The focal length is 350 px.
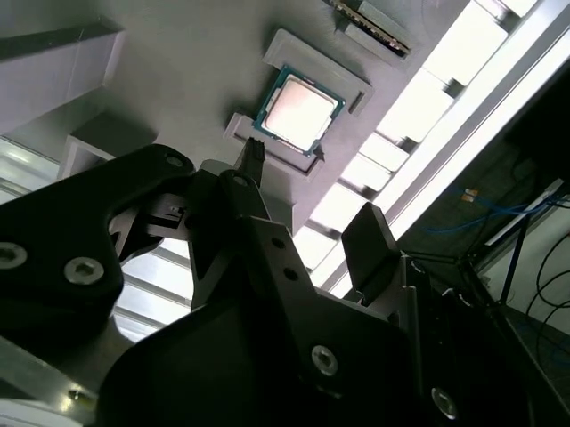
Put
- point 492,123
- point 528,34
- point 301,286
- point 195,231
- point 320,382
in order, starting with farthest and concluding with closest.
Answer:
point 492,123 > point 528,34 > point 195,231 > point 301,286 > point 320,382

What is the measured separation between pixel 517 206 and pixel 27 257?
4.706ft

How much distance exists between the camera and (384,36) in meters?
0.156

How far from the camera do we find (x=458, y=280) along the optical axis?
1342 millimetres

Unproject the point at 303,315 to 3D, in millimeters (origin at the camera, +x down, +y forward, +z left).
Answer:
(22, 74, -4)

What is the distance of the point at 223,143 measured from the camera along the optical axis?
212 millimetres

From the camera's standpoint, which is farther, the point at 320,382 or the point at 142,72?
the point at 142,72

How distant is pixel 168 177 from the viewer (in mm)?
102

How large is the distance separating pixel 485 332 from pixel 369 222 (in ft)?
0.198

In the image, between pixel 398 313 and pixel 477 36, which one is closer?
pixel 398 313

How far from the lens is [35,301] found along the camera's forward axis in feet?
0.192

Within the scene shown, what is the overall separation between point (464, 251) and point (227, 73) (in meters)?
1.371

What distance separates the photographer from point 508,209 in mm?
1222

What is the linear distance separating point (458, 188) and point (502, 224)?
231 mm

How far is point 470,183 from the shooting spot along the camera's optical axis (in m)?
1.186

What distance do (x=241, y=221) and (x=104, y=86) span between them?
149 millimetres

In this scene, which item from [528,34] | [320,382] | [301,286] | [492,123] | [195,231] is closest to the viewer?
[320,382]

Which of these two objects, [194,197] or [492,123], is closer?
[194,197]

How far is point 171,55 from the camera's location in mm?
185

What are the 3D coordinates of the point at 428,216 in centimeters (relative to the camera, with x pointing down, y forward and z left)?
(2.1, 125.9, -51.9)

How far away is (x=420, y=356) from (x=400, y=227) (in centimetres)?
18.2

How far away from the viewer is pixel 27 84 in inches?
4.80

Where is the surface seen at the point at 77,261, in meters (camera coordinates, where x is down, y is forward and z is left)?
(0.010, 0.066, 0.039)
